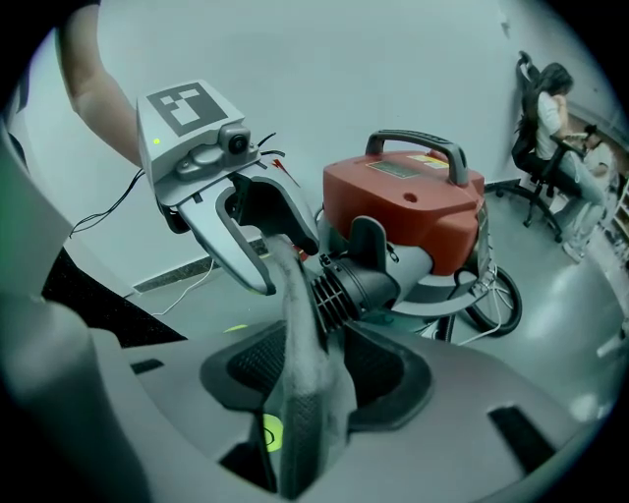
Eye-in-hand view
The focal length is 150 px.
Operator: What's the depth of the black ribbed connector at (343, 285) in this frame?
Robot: 11.3 centimetres
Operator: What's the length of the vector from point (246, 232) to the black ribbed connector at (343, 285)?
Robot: 64.7 centimetres
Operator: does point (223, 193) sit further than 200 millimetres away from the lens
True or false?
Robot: false
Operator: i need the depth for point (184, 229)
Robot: 11.8 centimetres
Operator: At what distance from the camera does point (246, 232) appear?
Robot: 65.1 centimetres
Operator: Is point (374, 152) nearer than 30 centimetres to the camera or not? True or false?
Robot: true
